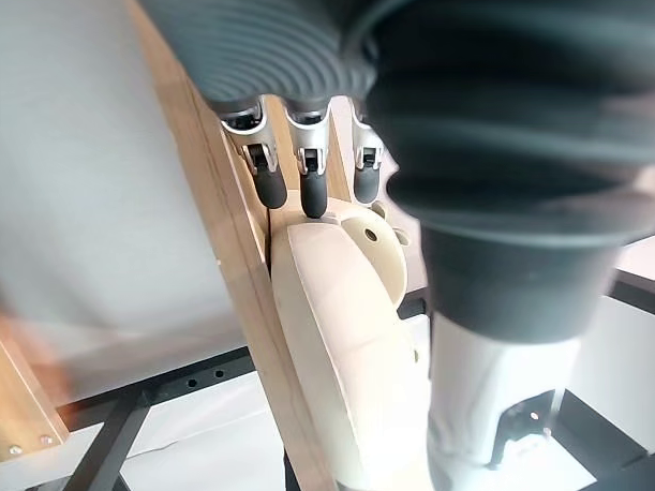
Next: the point at (330, 388) or the point at (322, 54), which is closer to the camera?

Should be the point at (322, 54).

depth from camera for the point at (238, 203)

About 12.0 cm from the camera.

how far away is the point at (301, 137) from the camera in this shot

It's roughly 12.3 cm from the lens.

What's the distance from my viewpoint to the point at (253, 274)?

12.6 cm.

What distance separates the point at (198, 161) from the camera?

The camera is 11.6 cm from the point at (198, 161).

the depth at the point at (419, 461)?

The point at (419, 461) sits about 10.6 cm away.

What is the true 3D distance from the point at (198, 161) to the point at (322, 54)?

About 7.1 cm.

